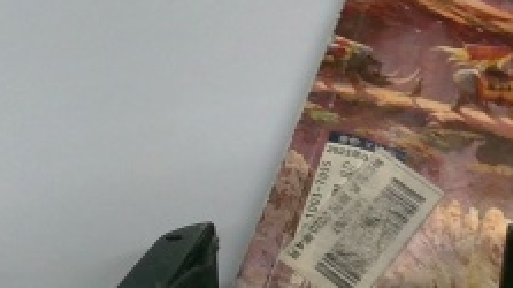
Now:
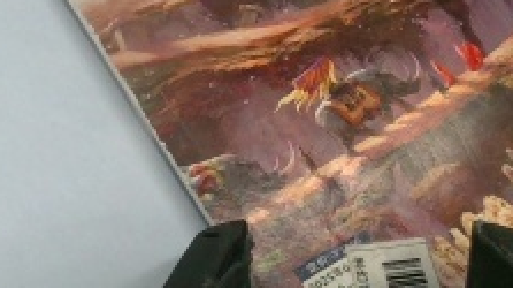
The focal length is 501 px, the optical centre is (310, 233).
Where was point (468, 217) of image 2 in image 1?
moved
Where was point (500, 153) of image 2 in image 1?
moved
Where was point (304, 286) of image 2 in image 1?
moved
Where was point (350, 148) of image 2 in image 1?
moved
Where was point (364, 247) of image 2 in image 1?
moved
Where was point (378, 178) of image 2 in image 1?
moved
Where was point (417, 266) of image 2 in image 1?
moved
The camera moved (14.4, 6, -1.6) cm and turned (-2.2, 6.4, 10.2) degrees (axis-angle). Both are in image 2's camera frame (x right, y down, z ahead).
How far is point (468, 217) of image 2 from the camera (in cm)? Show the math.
Same point in image 1: it moved, so can't triangulate
Estimated depth ≈ 10.8 cm
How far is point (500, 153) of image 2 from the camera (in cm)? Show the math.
Same point in image 1: it moved, so can't triangulate
Estimated depth ≈ 12.0 cm
